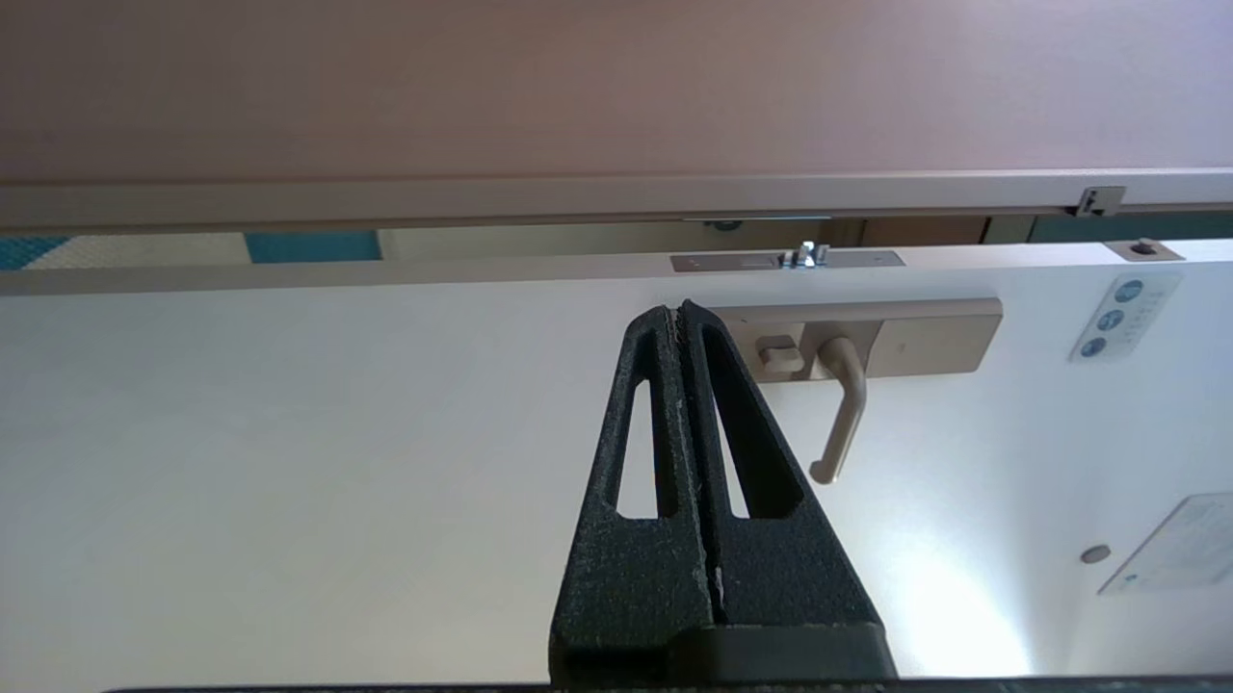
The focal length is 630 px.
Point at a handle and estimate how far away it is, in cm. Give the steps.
Pixel: (841, 359)
Edge pixels: (835, 480), (845, 336)
Size in pixels = √((845 - 835)² + (480 - 336)²) = 144 px
True size ≈ 13.2 cm
Depth = focal length × true size / size in pixels = 630 × 13.2 / 144 = 57.8 cm
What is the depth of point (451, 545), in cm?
67.4
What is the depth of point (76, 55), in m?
0.480
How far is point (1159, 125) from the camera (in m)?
0.638
